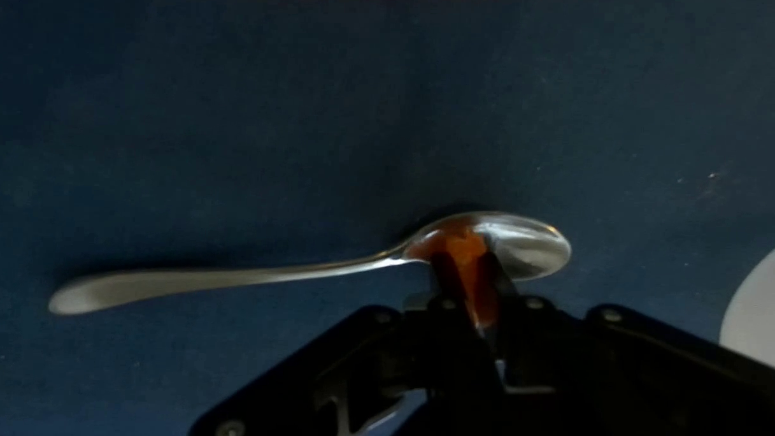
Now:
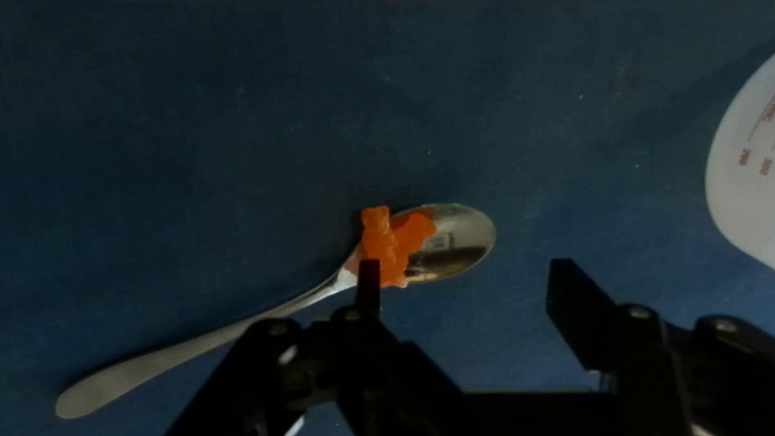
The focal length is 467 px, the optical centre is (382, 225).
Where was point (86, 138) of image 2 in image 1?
out of view
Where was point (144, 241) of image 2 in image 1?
[237, 131]
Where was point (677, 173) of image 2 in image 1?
[712, 286]
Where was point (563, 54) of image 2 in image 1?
[687, 136]
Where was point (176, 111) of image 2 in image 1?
[344, 15]
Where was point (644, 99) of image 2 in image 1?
[722, 207]
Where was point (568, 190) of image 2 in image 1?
[625, 261]
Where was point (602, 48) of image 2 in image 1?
[717, 146]
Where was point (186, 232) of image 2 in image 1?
[282, 142]
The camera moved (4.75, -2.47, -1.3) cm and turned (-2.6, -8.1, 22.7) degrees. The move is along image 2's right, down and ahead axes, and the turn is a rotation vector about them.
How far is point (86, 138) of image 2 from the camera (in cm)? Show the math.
Same point in image 1: out of view, so can't triangulate
Depth by eye: about 14.0 cm
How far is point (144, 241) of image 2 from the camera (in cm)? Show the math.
Same point in image 1: (237, 131)
Lens distortion: small
Corrected for the turn = (237, 131) rotated by (2.6, 8.1, -22.7) degrees = (276, 162)
Parallax in x = 276 - 144 = 132 px
Pixels from centre = 276 - 382 = -106 px
Depth = (focal length * move right - pixels from centre * move ahead) / parallax = (467 * 4.75 - (-106) * (-1.3)) / 132 = (2218.25 - 137.8) / 132 = 2080.45 / 132 = 15.8 cm
